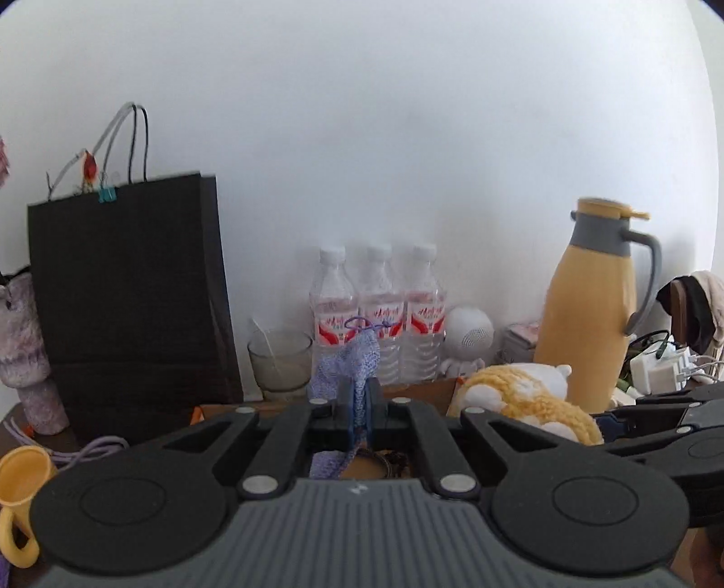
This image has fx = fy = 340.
In camera coordinates, the point at 431,77 has a depth of 41 centimetres.
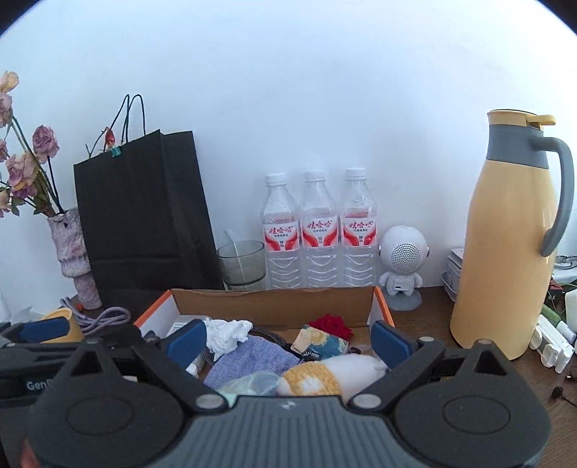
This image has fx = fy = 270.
In camera coordinates, the point at 318,375 has a depth of 24 centimetres.
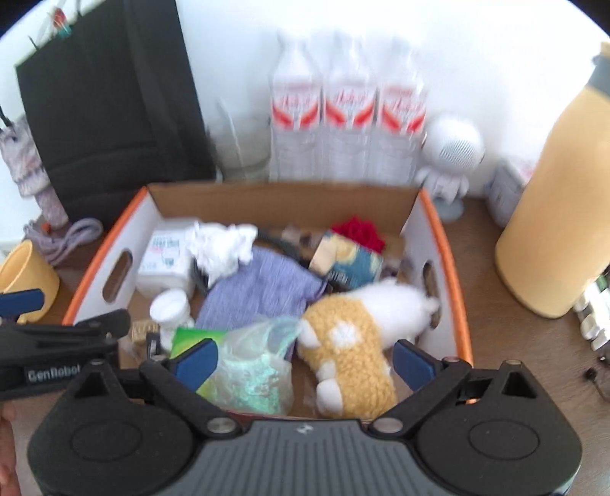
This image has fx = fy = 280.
In camera coordinates, the point at 485,324 has a depth of 26 centimetres.
